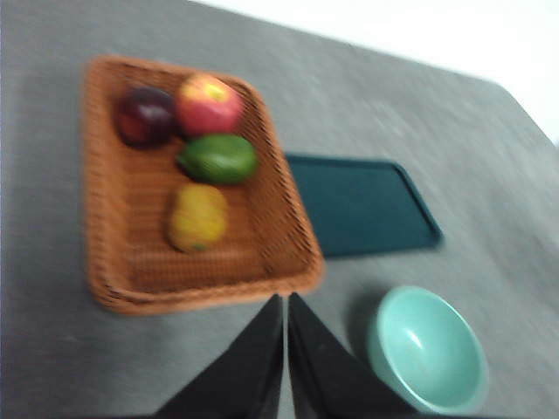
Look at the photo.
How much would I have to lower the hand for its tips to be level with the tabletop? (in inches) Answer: 9
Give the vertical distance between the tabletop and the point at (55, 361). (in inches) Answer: 0
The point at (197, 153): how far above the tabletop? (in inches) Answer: 2
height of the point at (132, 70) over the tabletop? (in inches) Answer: 2
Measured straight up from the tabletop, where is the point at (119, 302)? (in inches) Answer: 2
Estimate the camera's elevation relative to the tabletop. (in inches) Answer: 13
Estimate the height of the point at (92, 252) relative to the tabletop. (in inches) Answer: 2
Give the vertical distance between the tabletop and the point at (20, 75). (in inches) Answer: 0
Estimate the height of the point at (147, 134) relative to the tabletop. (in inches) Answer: 2
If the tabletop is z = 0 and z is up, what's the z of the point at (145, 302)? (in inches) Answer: 2
